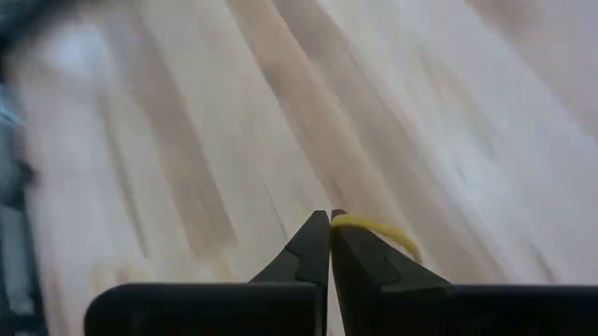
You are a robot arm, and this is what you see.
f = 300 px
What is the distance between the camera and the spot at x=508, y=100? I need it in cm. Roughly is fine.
Approx. 22 cm.
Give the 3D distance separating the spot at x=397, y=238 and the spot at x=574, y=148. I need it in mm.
Approx. 131 mm.
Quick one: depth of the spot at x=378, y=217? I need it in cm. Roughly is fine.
Approx. 23 cm.
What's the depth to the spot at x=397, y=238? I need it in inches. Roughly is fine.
Approx. 9 in.
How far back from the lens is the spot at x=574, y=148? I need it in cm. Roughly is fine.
Approx. 20 cm.
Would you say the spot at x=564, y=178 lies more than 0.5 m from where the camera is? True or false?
False.
